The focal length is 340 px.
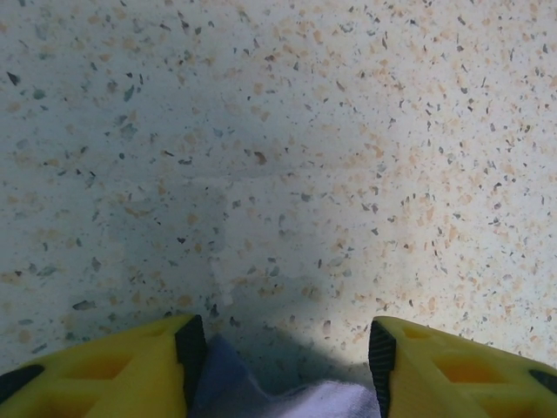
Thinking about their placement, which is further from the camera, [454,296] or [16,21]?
[454,296]

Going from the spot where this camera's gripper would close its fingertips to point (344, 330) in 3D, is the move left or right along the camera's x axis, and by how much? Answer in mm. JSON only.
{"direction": "right", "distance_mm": 20}

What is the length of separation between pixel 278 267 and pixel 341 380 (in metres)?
0.042

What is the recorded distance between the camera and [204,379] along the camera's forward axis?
0.092m

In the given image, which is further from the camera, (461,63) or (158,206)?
(461,63)

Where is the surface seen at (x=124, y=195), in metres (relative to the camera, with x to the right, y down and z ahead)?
(-0.041, -0.003, 0.090)

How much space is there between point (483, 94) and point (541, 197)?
0.048 m

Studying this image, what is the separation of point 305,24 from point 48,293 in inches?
4.20

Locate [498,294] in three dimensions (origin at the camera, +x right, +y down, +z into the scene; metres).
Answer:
(0.083, 0.033, 0.127)

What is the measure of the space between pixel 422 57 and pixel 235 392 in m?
0.125

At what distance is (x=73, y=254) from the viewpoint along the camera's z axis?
8.6 centimetres

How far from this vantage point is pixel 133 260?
91 mm

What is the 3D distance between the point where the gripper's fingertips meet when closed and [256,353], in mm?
13

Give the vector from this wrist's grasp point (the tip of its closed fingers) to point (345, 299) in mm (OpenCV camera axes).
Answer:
(20, -5, 15)

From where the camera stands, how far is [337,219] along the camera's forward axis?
0.355ft

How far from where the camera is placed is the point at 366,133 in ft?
0.369

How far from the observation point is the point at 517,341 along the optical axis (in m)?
0.129

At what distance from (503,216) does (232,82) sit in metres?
0.111

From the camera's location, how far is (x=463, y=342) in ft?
0.238

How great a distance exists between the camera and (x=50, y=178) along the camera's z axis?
0.281 ft

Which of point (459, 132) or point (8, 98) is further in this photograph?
point (459, 132)

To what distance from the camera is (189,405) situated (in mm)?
86

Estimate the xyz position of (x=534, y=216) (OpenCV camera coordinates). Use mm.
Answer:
(102, 3, 133)

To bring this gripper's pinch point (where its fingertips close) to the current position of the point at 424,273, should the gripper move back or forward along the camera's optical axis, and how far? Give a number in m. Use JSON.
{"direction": "forward", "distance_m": 0.024}

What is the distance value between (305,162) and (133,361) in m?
0.070
